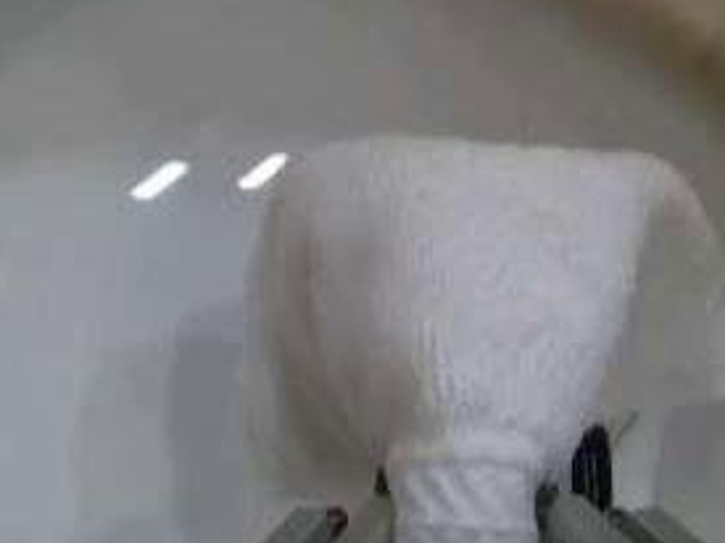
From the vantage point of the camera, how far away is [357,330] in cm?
18.6

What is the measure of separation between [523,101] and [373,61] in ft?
0.173

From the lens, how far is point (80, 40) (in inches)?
11.08

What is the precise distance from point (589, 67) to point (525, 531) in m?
0.141

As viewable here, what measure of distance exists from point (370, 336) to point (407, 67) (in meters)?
0.126

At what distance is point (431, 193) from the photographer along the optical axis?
7.50 inches

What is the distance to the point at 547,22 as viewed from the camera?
26.9 centimetres

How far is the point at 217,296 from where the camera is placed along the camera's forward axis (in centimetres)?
28.1

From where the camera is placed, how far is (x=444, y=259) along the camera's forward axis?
0.601ft

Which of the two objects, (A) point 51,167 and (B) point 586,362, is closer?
(B) point 586,362

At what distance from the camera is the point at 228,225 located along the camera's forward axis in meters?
0.288

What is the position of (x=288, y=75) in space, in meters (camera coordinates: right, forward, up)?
(-0.025, 0.295, 0.051)

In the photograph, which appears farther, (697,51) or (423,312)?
(697,51)

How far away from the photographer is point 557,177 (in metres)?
0.195

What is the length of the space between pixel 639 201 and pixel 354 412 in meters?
0.076

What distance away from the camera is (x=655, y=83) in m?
0.258

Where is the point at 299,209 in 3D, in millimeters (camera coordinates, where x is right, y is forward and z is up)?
(-15, 205, 11)

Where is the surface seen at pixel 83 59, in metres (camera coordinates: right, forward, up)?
(-0.091, 0.282, 0.052)

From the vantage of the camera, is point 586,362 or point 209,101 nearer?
point 586,362

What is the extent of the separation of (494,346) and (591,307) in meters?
0.025

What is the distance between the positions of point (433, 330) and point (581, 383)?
32mm
